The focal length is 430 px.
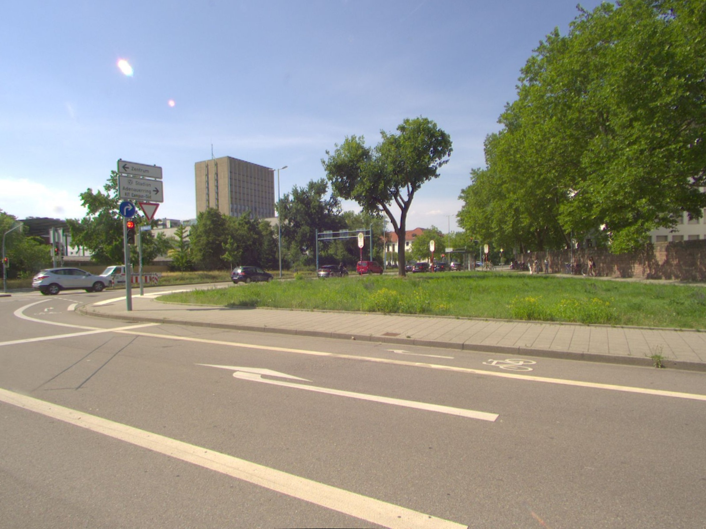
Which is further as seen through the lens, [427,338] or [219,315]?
[219,315]

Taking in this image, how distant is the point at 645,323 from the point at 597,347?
279 centimetres

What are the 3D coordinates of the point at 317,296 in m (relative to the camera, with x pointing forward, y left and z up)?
(16.74, 1.37, -1.19)

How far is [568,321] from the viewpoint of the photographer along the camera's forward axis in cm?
1044

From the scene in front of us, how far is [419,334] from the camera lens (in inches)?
376

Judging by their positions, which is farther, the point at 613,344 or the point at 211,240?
the point at 211,240

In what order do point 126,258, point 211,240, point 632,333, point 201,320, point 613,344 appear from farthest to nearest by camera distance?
point 211,240
point 126,258
point 201,320
point 632,333
point 613,344

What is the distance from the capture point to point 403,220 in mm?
30232

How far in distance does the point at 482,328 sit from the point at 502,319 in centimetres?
114

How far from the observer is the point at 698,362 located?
22.9ft

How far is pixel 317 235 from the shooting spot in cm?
7805

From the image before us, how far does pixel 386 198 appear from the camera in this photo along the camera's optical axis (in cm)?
2946

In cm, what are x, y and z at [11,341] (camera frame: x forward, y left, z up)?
(925, 768, -166)

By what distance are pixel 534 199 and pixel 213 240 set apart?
1992 inches

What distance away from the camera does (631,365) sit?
7.21 meters

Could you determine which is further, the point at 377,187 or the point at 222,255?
the point at 222,255

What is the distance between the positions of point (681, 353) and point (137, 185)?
52.3 feet

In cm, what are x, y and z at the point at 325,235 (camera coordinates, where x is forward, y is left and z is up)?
(7753, 505, 500)

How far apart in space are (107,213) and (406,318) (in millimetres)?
55613

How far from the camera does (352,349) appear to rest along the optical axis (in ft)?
28.1

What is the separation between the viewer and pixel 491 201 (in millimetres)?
49309

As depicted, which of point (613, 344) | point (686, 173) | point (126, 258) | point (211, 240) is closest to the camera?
point (613, 344)

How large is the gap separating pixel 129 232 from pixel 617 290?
53784 mm
